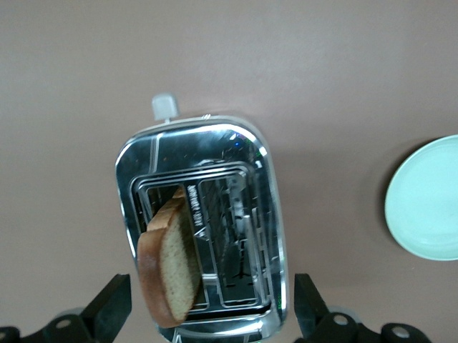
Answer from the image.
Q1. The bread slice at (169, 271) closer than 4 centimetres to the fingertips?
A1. no

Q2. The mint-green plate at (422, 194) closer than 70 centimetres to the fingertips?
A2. yes

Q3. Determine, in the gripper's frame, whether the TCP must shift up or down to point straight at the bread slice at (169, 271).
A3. down

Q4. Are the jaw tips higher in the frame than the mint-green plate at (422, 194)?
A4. no

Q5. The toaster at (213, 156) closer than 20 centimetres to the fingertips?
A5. yes

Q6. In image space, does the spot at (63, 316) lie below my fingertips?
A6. yes

